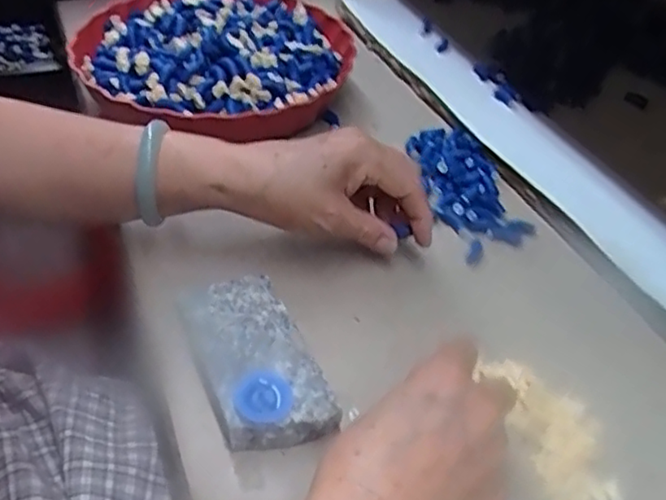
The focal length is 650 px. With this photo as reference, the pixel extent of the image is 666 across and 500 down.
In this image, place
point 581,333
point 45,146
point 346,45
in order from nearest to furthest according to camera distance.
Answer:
point 45,146 → point 581,333 → point 346,45

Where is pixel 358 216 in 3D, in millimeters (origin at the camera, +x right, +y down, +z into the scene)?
(16, -21, 415)

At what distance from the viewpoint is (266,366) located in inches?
14.09

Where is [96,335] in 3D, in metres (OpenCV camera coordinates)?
(-0.167, 0.060, 0.444)

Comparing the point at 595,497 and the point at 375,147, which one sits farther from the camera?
the point at 375,147

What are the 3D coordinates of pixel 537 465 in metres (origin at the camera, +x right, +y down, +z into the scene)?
(0.109, 0.115, 0.346)

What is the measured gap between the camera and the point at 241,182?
0.393 meters

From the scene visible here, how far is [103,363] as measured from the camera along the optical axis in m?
0.441

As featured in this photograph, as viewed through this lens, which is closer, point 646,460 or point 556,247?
point 646,460

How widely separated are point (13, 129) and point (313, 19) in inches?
13.25

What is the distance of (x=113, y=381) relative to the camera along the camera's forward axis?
1.439 ft

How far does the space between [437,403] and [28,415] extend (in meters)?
0.291

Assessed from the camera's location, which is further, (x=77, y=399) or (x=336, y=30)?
(x=336, y=30)

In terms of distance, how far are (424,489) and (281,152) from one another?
22.2 centimetres

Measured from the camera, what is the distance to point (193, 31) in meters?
0.559

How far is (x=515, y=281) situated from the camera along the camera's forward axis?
467 millimetres

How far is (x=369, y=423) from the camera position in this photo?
27.6 cm

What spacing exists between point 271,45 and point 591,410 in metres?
0.391

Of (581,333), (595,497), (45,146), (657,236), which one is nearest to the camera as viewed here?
(595,497)

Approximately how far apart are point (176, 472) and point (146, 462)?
23 millimetres

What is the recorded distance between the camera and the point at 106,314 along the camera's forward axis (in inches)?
17.41

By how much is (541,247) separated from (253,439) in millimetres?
272

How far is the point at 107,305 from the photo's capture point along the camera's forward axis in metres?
0.443
